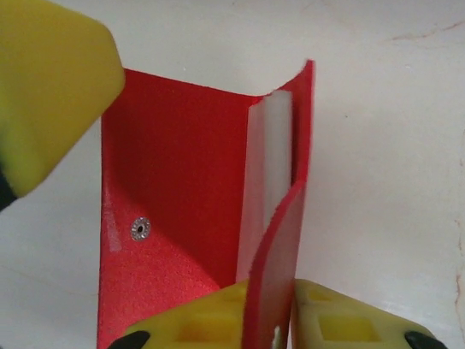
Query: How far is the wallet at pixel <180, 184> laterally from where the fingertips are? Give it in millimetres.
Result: 37 millimetres left
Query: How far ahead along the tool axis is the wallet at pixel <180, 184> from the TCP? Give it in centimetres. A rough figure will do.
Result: roughly 5 centimetres
